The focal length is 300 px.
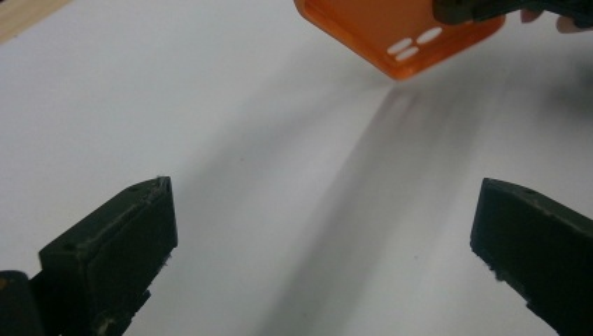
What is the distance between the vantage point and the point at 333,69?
25.2 cm

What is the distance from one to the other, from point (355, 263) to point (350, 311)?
0.086 feet

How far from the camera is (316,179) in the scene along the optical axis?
205 mm

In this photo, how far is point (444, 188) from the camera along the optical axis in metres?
0.203

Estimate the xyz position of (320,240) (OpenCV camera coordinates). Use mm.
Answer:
(15, 44, 186)

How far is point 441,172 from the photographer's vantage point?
0.209m

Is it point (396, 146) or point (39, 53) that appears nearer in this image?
point (396, 146)

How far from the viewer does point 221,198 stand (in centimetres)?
19.8

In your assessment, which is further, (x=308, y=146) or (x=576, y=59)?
(x=576, y=59)

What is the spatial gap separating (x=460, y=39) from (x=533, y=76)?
0.335 feet

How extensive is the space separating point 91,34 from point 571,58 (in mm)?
423

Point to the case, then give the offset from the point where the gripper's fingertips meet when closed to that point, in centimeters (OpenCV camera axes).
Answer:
(390, 32), offset (4.6, -8.8, 6.6)

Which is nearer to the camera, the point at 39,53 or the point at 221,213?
the point at 221,213

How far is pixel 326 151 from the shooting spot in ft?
0.705

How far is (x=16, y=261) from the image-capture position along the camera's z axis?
7.00 inches

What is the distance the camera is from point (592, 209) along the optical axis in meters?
0.198

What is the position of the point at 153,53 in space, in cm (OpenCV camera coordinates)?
(-12.3, -9.8, 25.9)

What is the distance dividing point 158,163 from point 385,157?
0.158m
